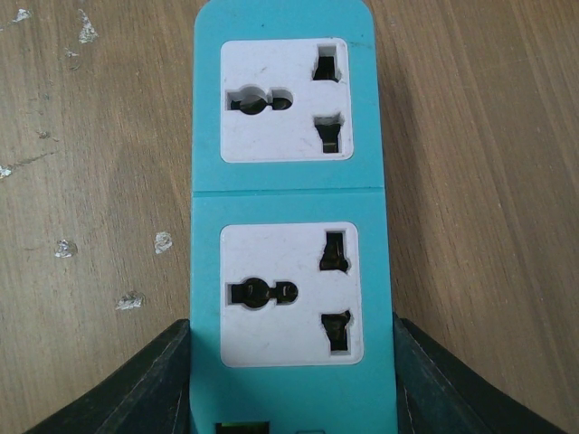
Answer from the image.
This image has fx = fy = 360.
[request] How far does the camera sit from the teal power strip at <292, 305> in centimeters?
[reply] 8.5 centimetres
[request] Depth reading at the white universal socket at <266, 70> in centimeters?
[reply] 9.3 centimetres
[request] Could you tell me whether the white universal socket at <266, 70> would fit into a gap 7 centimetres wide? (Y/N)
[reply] Y
